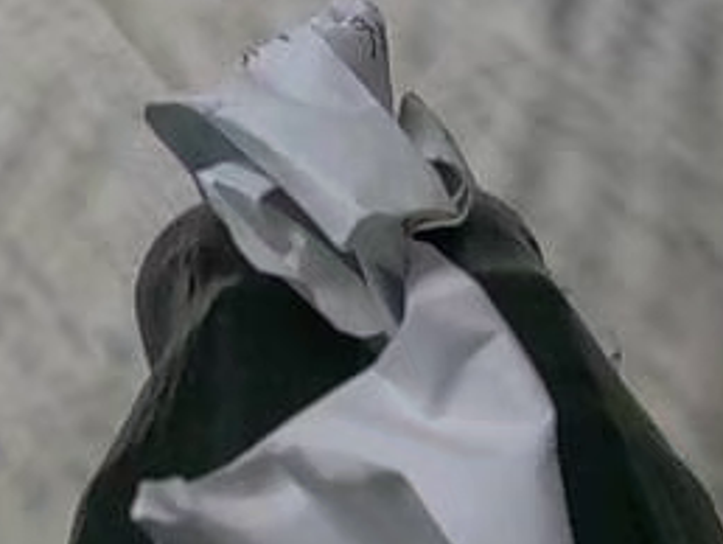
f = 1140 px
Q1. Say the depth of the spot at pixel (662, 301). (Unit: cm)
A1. 26.1 centimeters.

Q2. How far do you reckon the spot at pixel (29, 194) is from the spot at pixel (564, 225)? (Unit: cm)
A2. 14.6 centimeters.

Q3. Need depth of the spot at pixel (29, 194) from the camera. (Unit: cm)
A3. 31.5 centimeters.

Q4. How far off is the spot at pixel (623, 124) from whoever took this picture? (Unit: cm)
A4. 31.2 centimeters.

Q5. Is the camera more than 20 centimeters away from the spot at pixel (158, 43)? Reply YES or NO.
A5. YES.

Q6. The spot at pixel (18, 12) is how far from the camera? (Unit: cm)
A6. 40.2 centimeters.

